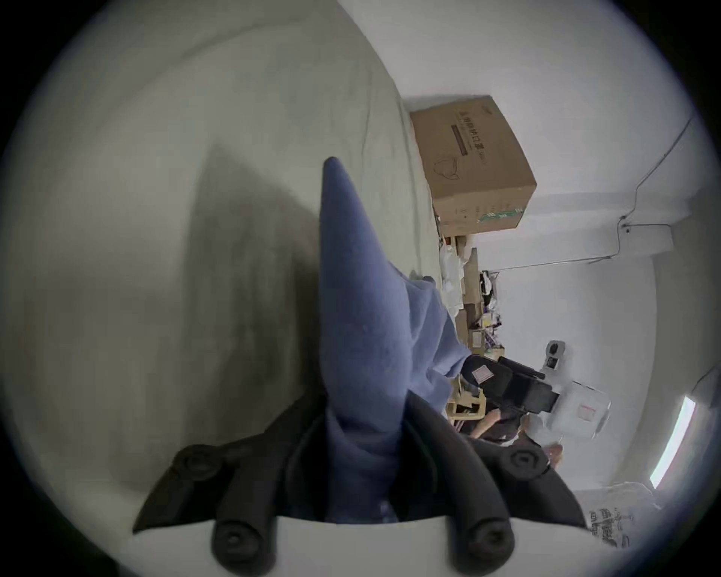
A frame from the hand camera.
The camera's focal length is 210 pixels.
Query: The point at x=507, y=237 — depth?
[1] 54.1 centimeters [2] 489.8 centimeters [3] 112.7 centimeters [4] 235.0 centimeters
Result: 4
Query: Please tell me the depth of the point at x=267, y=236 as seen from the camera.
[1] 13.9 centimeters [2] 9.3 centimeters
Result: 2
Query: For the point at x=251, y=338 and the point at x=477, y=278, which is farther from the camera?
[1] the point at x=477, y=278 [2] the point at x=251, y=338
Result: 1
Query: Tell me how far into the scene the point at x=465, y=155 sits, measured from the camera.
[1] 76.6 centimeters [2] 140.9 centimeters
Result: 1
